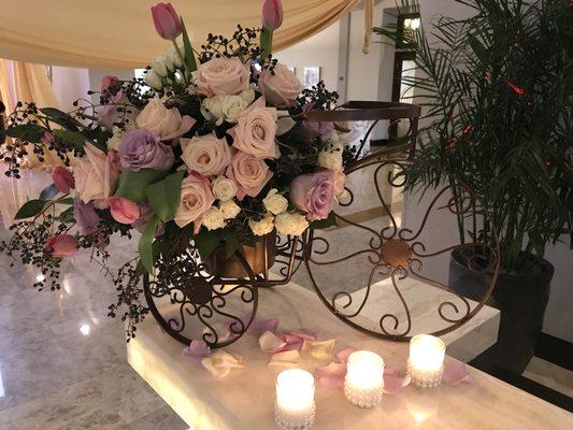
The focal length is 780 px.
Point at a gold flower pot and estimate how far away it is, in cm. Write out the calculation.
Location: (248, 256)
Endpoints: (209, 270), (275, 248)
Apparent size = sqrt((275 - 209)**2 + (270 - 248)**2) = 70 px
Physical size ~ 11.9 cm
Distance = focal length * physical size / apparent size = 780 * 11.9 / 70 = 132.6 cm
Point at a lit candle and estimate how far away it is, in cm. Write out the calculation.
Location: (364, 378)
Endpoints: (363, 406), (366, 350)
Apparent size = sqrt((366 - 363)**2 + (406 - 350)**2) = 56 px
Physical size ~ 8.6 cm
Distance = focal length * physical size / apparent size = 780 * 8.6 / 56 = 119.8 cm
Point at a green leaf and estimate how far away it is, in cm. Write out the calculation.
Location: (147, 245)
Endpoints: (147, 272), (152, 216)
Apparent size = sqrt((152 - 147)**2 + (272 - 216)**2) = 56 px
Physical size ~ 8.2 cm
Distance = focal length * physical size / apparent size = 780 * 8.2 / 56 = 114.2 cm
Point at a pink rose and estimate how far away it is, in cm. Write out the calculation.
Location: (257, 132)
Endpoints: (256, 101), (257, 157)
Apparent size = sqrt((257 - 256)**2 + (157 - 101)**2) = 56 px
Physical size ~ 8.2 cm
Distance = focal length * physical size / apparent size = 780 * 8.2 / 56 = 114.2 cm
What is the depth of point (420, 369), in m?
1.250
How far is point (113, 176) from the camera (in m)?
1.151
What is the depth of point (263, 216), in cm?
120.7
